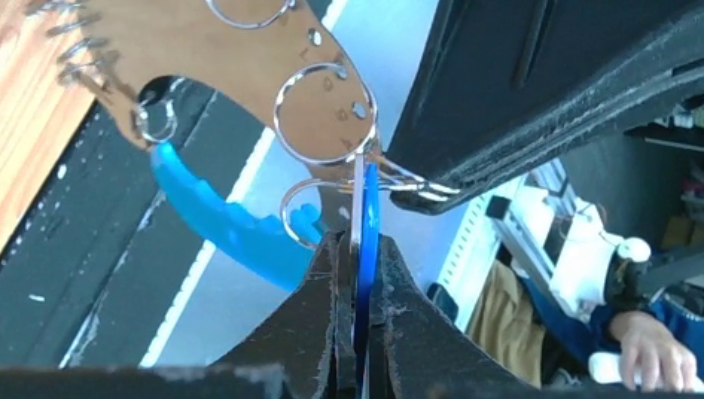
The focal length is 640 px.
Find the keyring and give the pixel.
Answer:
[206, 32]

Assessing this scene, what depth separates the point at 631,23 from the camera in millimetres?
147

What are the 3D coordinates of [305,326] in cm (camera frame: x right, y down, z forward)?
(-0.6, 1.8, 9.0)

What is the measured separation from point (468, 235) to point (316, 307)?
2.280ft

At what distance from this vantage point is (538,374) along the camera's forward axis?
117.3 centimetres

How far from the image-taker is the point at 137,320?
414mm

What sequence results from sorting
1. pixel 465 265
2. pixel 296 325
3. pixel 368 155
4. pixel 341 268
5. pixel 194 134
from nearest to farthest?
pixel 296 325, pixel 341 268, pixel 368 155, pixel 194 134, pixel 465 265

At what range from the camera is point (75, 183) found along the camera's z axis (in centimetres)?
36.2

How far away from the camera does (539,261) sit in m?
0.937

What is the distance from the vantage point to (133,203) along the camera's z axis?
0.391 m

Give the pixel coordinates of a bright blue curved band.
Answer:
(206, 216)

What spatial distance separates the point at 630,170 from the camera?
4185 mm

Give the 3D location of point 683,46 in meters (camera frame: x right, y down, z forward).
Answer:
(0.074, -0.034, 0.140)

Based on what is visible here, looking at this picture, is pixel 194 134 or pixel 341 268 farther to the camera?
pixel 194 134

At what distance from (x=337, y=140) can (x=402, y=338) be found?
0.069 m

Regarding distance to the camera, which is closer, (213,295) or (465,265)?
(213,295)

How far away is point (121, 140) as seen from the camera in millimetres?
376

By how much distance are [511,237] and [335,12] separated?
0.472 metres

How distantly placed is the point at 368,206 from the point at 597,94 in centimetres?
6.3
